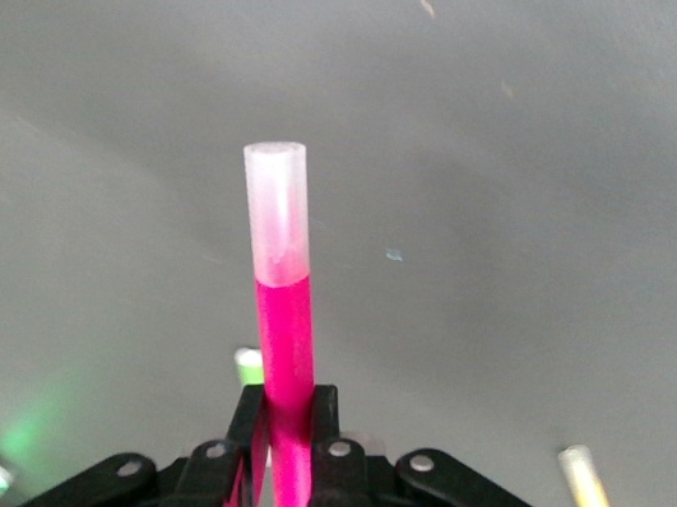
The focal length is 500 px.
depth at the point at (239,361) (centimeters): 38.5
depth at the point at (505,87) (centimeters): 23.8
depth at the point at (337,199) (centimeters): 28.9
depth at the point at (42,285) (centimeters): 38.0
